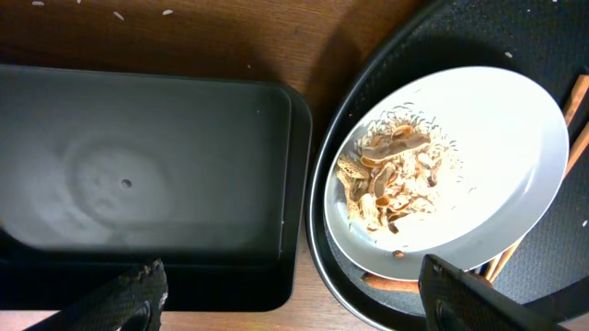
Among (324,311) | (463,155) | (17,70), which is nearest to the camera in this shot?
(17,70)

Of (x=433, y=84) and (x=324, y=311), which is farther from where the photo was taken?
(x=324, y=311)

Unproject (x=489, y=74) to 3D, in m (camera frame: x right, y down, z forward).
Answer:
(0.132, -0.062, 0.200)

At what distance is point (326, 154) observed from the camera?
21.0 centimetres

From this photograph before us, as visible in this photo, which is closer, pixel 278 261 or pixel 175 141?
pixel 175 141

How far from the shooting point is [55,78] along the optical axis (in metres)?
0.196

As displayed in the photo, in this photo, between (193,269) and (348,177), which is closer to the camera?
(348,177)

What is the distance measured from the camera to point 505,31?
0.667 feet

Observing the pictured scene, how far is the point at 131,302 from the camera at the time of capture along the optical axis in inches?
2.98

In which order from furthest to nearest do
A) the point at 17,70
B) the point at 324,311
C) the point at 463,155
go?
1. the point at 324,311
2. the point at 463,155
3. the point at 17,70

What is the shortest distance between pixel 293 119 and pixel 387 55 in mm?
77

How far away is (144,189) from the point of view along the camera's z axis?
234mm

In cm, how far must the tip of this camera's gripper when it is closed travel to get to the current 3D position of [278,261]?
17.9

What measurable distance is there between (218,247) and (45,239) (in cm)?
14.2

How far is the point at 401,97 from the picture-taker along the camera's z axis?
20.9cm

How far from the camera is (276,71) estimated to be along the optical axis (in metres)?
0.206

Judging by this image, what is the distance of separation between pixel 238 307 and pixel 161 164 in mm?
128

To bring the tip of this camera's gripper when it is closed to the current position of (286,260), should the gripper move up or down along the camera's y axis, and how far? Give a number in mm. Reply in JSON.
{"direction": "down", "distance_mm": 47}

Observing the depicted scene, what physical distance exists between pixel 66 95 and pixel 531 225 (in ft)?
1.224

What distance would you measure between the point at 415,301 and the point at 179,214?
25.3 centimetres

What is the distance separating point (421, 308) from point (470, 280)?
288 millimetres

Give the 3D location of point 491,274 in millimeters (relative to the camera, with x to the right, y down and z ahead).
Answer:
(196, 107, 293)

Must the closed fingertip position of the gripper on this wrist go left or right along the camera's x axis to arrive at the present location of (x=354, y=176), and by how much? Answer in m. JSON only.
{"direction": "right", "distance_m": 0.046}

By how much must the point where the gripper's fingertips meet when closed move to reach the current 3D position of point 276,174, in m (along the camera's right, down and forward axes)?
(-0.013, -0.028, 0.140)

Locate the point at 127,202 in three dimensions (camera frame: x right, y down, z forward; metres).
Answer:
(-0.133, 0.029, 0.237)

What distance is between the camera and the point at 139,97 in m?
0.205

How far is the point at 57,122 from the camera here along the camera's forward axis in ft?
0.683
